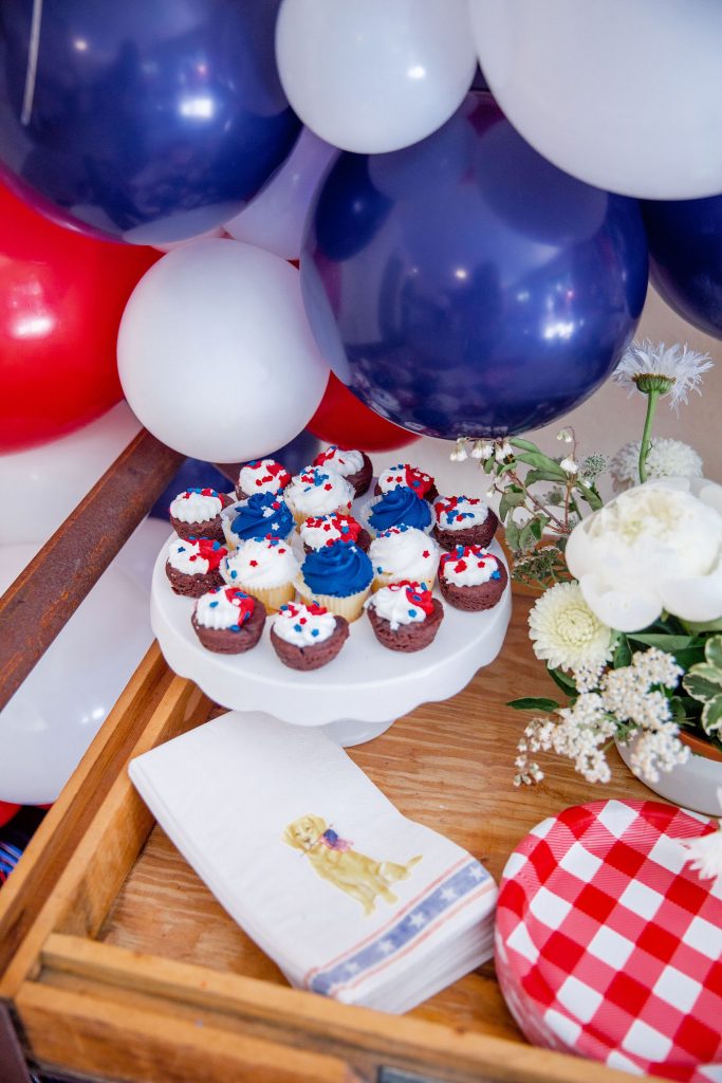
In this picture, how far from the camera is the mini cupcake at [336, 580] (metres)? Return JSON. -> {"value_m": 0.817}
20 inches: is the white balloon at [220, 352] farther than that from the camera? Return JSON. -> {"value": true}
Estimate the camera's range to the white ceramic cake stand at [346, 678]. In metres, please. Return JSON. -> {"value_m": 0.773}
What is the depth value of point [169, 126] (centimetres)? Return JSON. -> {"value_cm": 69.6}
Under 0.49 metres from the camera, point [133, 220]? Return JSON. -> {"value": false}
